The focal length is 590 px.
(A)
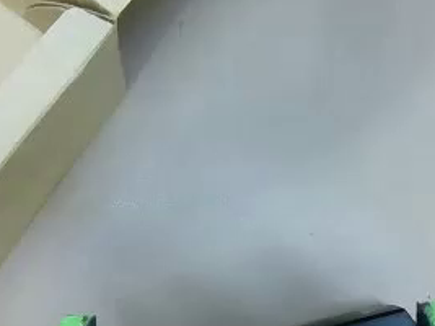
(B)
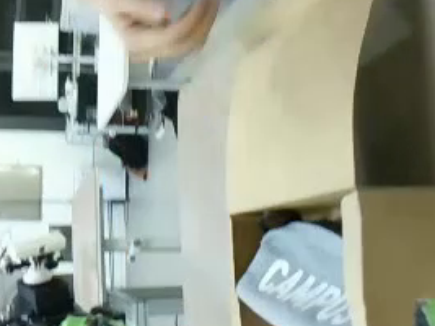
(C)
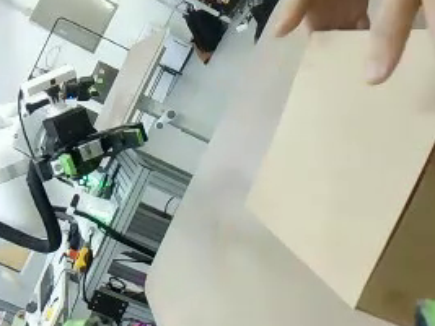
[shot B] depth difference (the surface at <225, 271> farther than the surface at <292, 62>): 367 millimetres
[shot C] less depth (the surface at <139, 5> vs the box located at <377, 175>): The box located at <377, 175>
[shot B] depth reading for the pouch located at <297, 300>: 474 millimetres
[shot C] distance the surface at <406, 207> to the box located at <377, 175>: 43 millimetres
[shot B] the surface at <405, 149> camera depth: 455 millimetres
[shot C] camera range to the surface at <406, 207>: 340 millimetres
